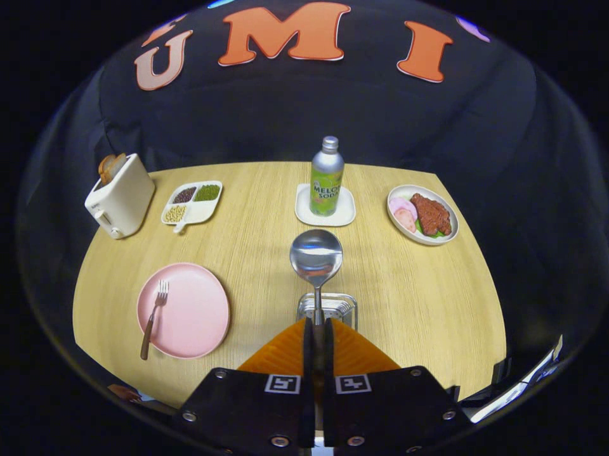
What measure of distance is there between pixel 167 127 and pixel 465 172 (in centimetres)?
118.0

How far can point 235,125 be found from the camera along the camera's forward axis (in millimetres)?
602

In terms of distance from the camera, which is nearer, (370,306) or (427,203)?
(370,306)

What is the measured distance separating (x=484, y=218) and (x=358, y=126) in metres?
0.669

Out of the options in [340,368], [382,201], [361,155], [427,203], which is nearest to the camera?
[340,368]

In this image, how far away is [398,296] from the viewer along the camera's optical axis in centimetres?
32.7

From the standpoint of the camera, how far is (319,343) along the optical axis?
10.5 centimetres

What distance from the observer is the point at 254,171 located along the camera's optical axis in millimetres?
595

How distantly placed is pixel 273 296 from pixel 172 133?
31.48 inches

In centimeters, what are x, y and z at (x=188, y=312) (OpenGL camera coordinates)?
(-21.3, -17.1, -30.5)

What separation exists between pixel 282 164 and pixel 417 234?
44.5 cm

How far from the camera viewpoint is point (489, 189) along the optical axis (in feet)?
1.847

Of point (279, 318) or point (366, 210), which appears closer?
point (279, 318)

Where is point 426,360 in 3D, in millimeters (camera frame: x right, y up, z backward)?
(206, -263, -239)

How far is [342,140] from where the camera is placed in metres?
0.618

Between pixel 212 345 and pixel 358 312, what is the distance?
10.06 inches

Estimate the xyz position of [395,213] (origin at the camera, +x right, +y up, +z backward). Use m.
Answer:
(0.203, 0.038, -0.434)

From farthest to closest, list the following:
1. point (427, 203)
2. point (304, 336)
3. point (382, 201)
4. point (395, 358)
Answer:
point (382, 201) → point (427, 203) → point (395, 358) → point (304, 336)

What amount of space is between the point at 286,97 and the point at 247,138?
0.217m

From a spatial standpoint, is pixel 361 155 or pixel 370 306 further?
pixel 361 155

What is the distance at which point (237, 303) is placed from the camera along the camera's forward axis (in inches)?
13.09

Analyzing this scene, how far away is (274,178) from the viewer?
56.7 cm

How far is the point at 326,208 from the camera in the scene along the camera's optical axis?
431mm
